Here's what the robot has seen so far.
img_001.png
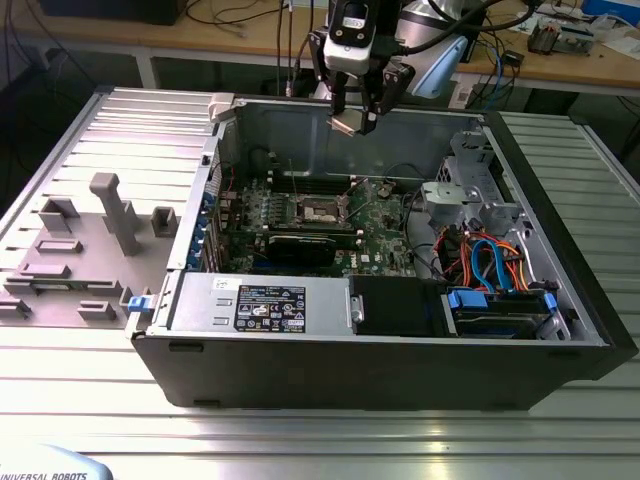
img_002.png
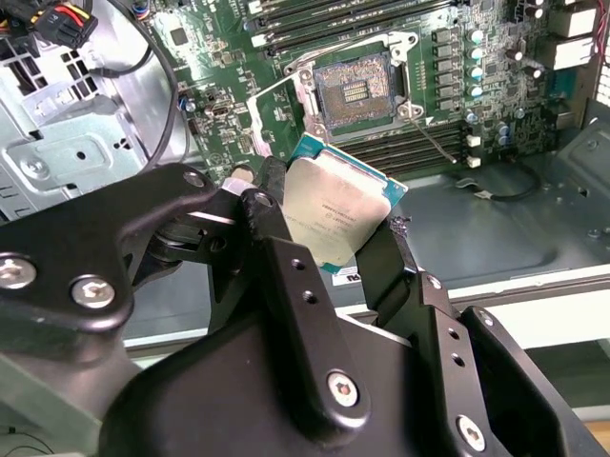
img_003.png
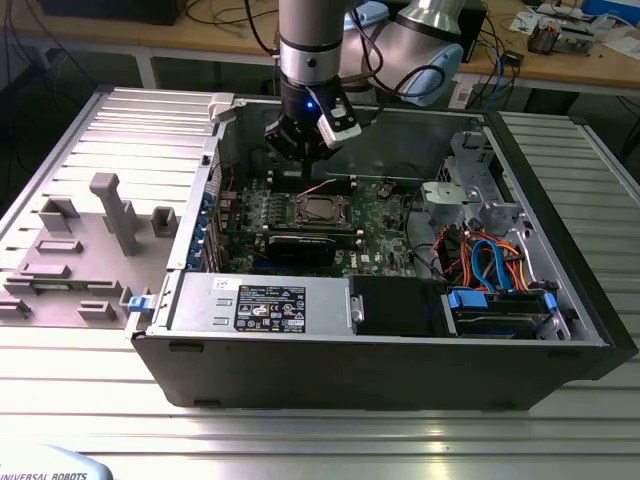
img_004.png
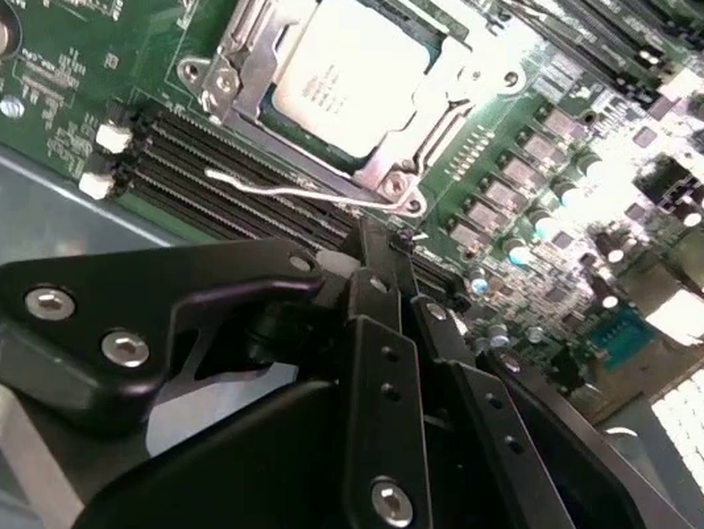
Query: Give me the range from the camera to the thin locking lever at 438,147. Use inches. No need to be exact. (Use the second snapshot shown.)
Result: 13 inches
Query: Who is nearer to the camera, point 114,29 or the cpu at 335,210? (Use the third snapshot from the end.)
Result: The cpu at 335,210
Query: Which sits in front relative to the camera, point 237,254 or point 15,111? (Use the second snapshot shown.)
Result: Point 237,254
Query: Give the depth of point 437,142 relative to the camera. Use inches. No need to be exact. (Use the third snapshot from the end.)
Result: 13 inches
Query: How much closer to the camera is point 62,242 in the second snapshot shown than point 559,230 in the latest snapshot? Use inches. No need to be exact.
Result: 6 inches
